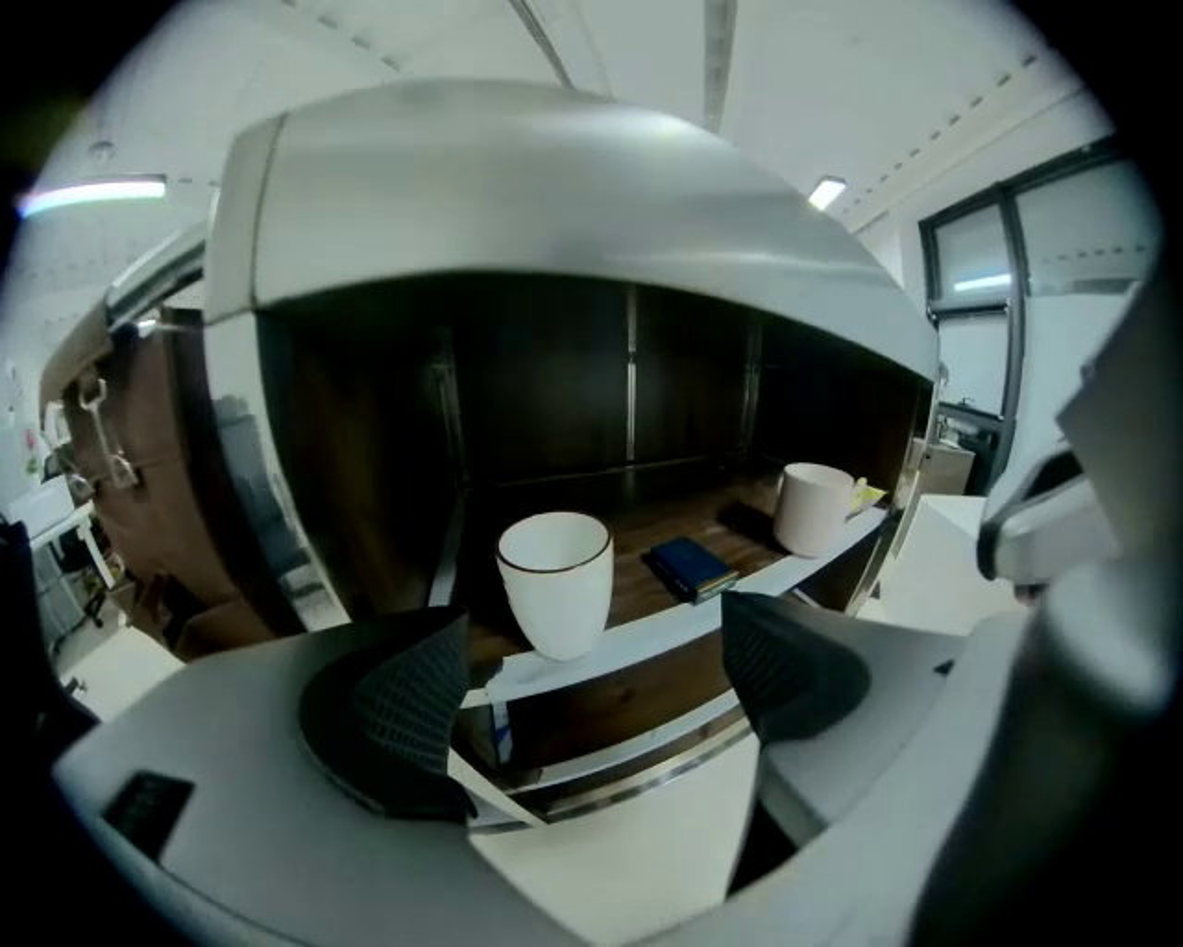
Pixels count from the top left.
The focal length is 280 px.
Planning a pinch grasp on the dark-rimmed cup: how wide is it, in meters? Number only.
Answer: 0.071
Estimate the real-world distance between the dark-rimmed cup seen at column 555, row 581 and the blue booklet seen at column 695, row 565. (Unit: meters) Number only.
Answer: 0.165
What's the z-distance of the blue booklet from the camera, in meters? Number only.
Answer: 0.262
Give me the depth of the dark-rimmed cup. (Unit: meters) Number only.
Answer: 0.157
